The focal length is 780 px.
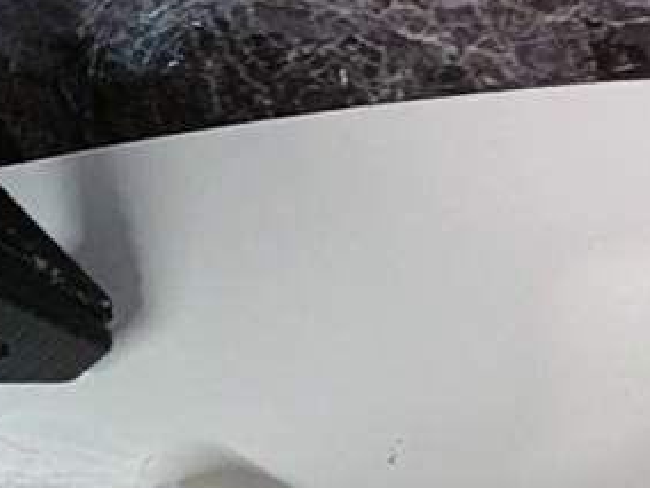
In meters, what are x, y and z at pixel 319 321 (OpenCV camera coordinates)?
(-0.001, 0.011, 0.114)

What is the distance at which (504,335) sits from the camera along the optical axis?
0.108 m

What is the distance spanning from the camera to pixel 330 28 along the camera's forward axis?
0.118 meters

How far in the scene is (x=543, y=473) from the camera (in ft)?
0.342

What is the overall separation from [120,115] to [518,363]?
7.3 cm

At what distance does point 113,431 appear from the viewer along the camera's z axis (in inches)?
4.70

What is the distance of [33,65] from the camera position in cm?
13.1

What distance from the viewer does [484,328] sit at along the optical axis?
0.355 feet

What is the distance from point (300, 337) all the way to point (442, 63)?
46 millimetres

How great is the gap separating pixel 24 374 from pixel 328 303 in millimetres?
47

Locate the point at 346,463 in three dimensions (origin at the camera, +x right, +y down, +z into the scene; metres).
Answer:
(0.004, 0.031, 0.111)

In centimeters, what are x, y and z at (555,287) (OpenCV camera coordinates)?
(3.2, 0.5, 10.7)

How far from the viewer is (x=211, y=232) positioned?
0.119 metres

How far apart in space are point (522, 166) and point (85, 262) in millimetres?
70

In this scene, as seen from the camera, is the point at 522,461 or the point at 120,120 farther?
the point at 120,120

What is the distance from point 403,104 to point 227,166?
1.12 inches

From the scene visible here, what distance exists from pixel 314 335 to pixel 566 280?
3.7cm

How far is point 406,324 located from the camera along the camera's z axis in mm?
111

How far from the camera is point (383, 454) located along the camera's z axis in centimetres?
11.0
